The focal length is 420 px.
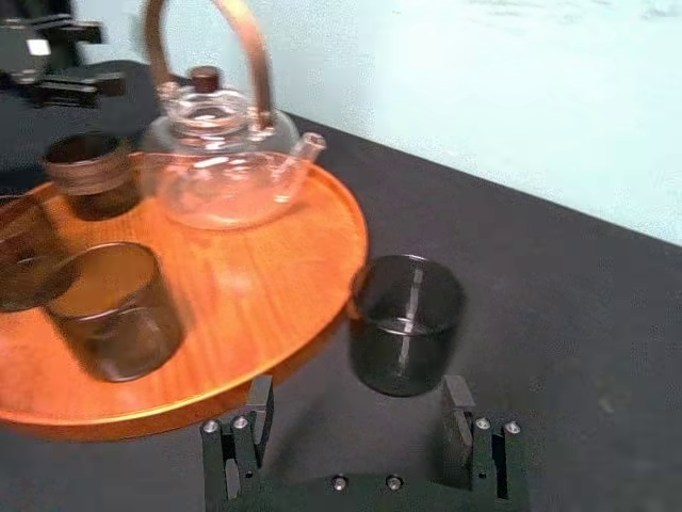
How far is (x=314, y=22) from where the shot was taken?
1.614ft

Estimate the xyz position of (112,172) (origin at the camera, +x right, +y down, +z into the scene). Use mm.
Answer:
(-204, -80, 368)

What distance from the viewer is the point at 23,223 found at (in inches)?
12.63

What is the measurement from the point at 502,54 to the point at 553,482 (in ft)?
1.134

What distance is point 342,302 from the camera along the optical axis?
0.953ft

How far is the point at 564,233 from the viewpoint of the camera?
37.2cm

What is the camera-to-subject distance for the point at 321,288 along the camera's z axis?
318 mm

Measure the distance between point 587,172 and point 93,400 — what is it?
1.415 ft

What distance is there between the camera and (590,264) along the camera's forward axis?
340mm

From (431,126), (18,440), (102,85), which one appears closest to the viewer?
(18,440)

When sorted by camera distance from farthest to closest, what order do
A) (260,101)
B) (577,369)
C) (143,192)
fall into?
(143,192) > (260,101) > (577,369)

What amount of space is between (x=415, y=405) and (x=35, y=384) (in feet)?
0.754

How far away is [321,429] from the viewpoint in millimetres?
235

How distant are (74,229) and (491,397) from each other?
374 millimetres

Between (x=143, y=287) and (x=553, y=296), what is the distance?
281 millimetres

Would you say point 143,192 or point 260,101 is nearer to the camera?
point 260,101

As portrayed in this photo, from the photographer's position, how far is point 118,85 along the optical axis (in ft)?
1.197

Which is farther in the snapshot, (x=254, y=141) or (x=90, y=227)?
(x=90, y=227)

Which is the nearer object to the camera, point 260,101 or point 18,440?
point 18,440

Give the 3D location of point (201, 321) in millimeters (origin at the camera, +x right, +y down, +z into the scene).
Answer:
(-99, 41, 293)

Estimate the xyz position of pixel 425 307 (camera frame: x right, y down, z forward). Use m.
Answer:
(0.056, 0.031, 0.284)

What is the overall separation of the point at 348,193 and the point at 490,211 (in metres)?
0.136

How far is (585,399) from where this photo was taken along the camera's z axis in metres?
0.247
